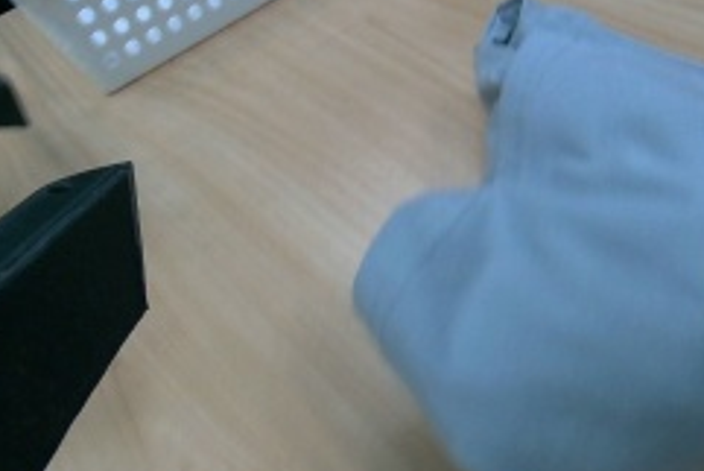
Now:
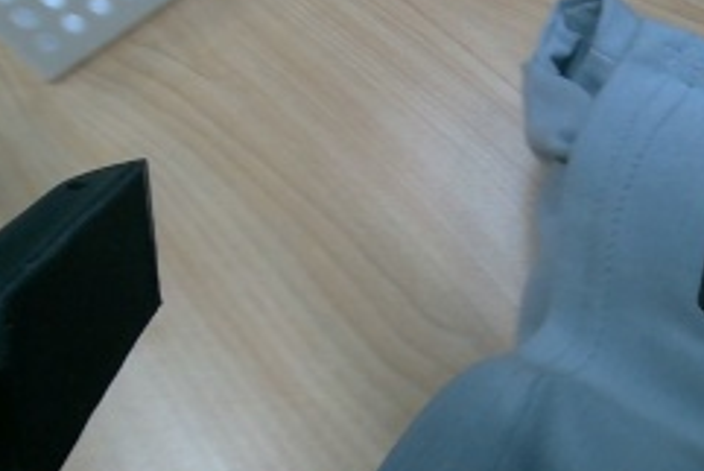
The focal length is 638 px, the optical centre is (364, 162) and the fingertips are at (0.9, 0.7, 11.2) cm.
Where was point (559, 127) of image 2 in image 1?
[495, 70]
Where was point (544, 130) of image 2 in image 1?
[487, 75]
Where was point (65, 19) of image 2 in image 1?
[128, 43]
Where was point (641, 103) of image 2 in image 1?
[543, 49]
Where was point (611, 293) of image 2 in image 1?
[531, 152]
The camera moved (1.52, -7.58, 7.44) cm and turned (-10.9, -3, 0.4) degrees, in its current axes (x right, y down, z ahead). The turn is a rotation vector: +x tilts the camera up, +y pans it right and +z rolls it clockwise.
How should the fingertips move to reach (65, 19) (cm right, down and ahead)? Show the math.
In image 1: (128, 43)
Lens distortion: small
Without the rotation = (128, 43) rotated by (10.9, 3, -0.4) degrees = (152, -84)
Disparity in y = -84 − 19 = -103 px
Pixels from centre = -84 − 162 = -246 px
Depth = (focal length × move down − pixels from centre × move ahead) / disparity = (638 × (-7.58) − (-246) × 7.44) / (-103) = (-4836.04 − (-1830.24)) / (-103) = -3005.8 / (-103) = 29.2 cm
Right of the camera = (x − centre x) × depth / focal length = (65 − 364) × 29.2 / 638 = -13.7 cm
Down from the camera = (y − centre y) × depth / focal length = (19 − 162) × 29.2 / 638 = -6.5 cm
Offset = (right, down, depth) − fingertips = (-13.7, -6.5, 29.2) − (0.9, 0.7, 11.2) = (-14.6, -7.2, 18.0) cm
Between the fingers? no
